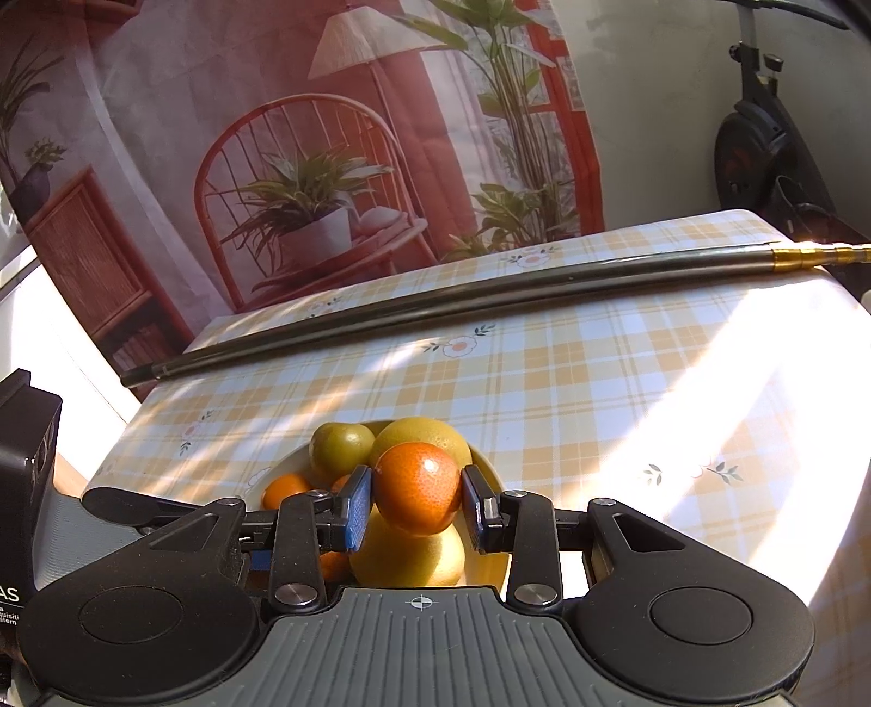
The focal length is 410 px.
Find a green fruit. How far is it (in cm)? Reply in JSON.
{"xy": [340, 447], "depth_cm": 25.0}
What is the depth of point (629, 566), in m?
0.059
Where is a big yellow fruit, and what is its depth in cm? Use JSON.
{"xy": [428, 430], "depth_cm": 22.2}
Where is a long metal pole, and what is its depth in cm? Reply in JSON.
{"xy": [733, 261], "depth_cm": 28.5}
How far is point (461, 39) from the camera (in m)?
0.608
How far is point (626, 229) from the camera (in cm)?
44.3
